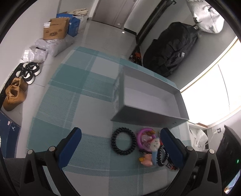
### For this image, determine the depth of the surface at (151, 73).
32.8 cm

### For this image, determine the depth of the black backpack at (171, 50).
38.8 cm

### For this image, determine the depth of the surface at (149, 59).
54.4 cm

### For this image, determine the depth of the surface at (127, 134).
17.4 cm

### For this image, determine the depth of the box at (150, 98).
25.2 cm

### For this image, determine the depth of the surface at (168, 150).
7.9 cm

